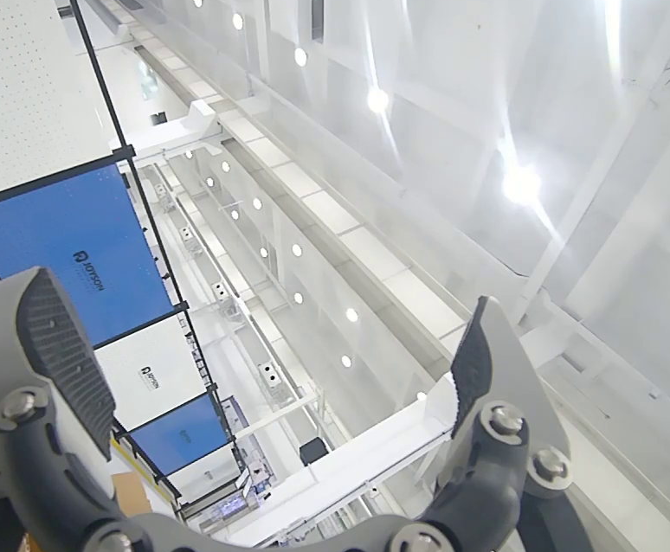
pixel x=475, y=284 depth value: 7.89 meters.
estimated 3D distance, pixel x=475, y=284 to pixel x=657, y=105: 3.77 meters.
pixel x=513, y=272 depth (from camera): 7.26 meters.
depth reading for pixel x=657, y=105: 4.91 meters.
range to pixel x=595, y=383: 6.74 meters.
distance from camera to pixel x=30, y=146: 1.98 meters.
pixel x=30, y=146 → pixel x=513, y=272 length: 6.98 meters.
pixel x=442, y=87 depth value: 6.77 meters.
